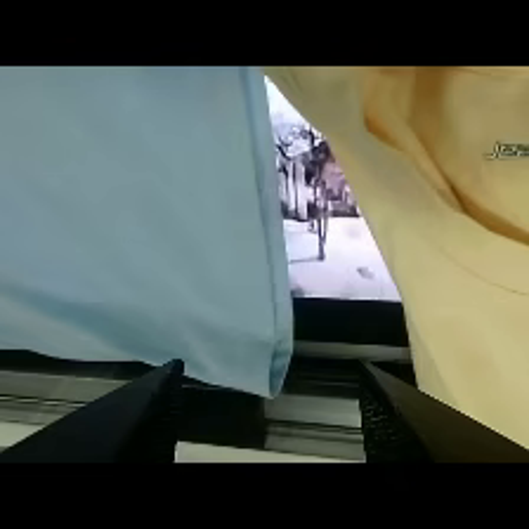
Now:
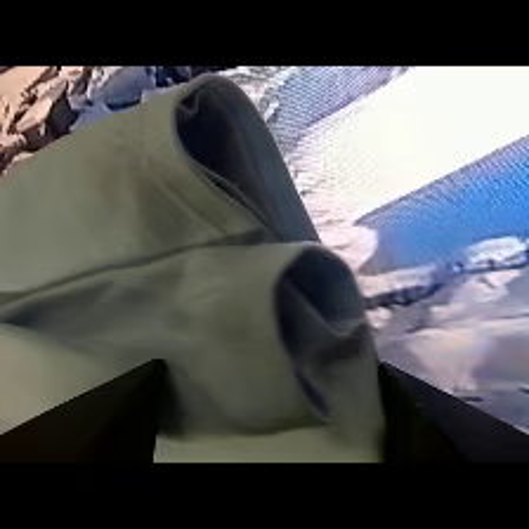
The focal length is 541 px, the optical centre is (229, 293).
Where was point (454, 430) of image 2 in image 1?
on the gripper
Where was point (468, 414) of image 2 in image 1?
on the gripper
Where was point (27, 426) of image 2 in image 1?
on the gripper
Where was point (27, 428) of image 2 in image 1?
on the gripper
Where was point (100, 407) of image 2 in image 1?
on the gripper
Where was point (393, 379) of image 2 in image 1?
on the gripper
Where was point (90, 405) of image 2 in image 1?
on the gripper
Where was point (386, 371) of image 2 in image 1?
on the gripper
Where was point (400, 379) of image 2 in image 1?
on the gripper
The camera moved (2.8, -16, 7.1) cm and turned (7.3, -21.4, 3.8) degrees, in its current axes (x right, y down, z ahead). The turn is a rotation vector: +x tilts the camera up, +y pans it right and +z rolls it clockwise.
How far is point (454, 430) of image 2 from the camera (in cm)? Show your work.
In image 1: it moves with the camera, so can't triangulate
Estimated depth ≈ 11.6 cm
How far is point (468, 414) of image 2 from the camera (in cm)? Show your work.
In image 1: it moves with the camera, so can't triangulate
Estimated depth ≈ 12.2 cm
